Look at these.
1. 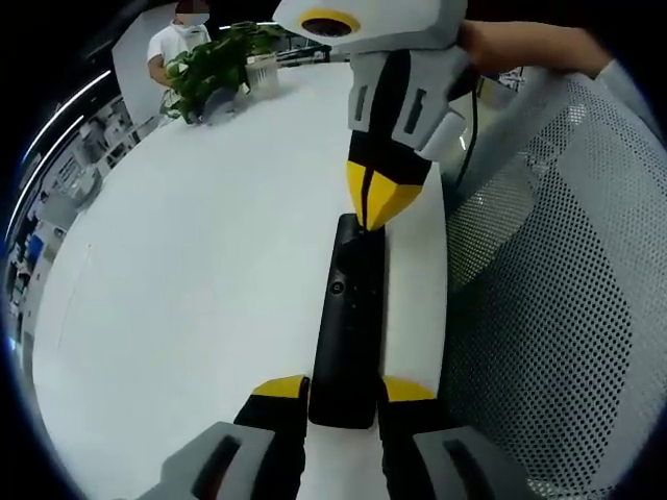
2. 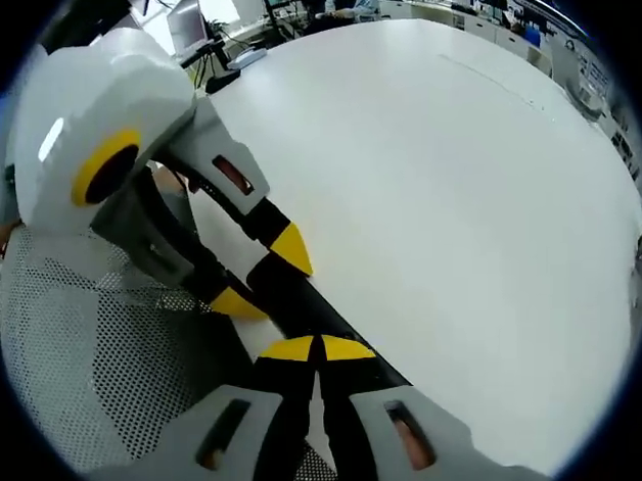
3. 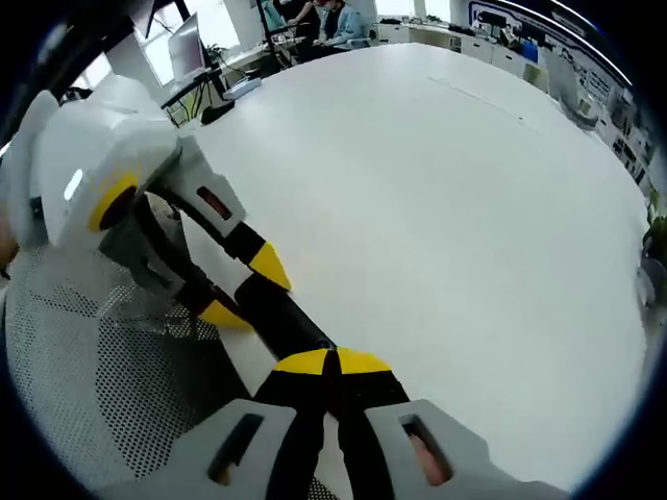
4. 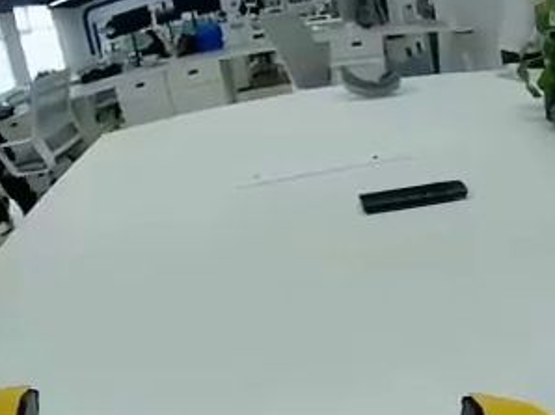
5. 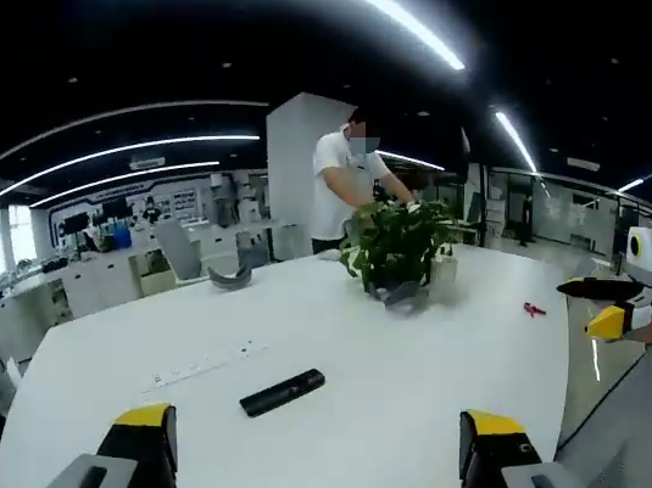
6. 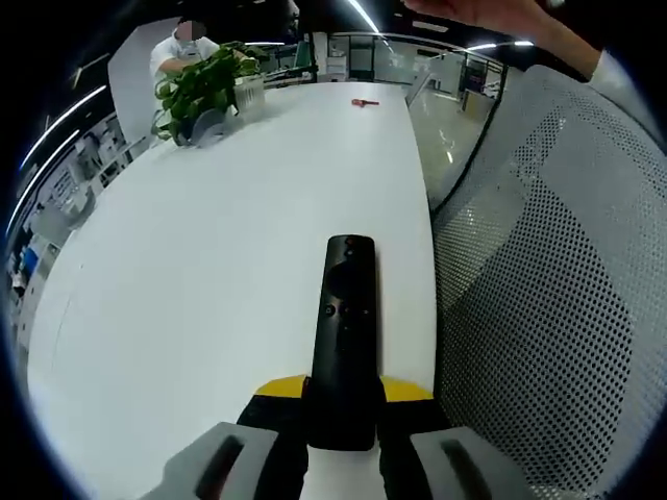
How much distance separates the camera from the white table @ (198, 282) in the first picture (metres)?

0.165

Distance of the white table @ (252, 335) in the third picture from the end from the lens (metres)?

0.355

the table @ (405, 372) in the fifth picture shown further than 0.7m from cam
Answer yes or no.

No

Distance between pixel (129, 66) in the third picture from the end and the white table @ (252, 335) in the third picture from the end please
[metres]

3.261

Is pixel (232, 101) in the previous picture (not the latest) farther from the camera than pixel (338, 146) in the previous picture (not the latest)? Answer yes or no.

Yes

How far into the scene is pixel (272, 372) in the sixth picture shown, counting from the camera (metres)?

0.128

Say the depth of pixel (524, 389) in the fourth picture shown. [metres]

0.242

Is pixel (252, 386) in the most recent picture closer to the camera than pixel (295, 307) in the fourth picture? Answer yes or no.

Yes

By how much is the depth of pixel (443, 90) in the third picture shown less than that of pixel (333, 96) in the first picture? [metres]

0.081

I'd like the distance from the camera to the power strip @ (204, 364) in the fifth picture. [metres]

0.443

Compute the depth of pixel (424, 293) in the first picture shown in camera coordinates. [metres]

0.155

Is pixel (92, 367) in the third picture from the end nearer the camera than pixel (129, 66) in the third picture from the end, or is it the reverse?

pixel (92, 367) in the third picture from the end

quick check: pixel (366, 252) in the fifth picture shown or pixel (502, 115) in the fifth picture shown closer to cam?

pixel (366, 252) in the fifth picture shown

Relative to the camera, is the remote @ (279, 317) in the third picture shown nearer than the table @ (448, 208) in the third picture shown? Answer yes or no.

Yes

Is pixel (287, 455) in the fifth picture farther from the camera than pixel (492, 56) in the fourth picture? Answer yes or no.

No

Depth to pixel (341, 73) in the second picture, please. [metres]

0.289

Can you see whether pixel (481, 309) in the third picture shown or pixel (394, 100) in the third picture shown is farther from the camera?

pixel (394, 100) in the third picture shown

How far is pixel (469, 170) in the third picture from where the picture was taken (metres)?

0.208

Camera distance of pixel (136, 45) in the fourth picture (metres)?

4.358

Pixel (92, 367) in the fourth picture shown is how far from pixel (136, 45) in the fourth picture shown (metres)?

4.822

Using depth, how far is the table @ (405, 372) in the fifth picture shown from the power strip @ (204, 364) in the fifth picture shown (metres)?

0.401

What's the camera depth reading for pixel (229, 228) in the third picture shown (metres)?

0.128

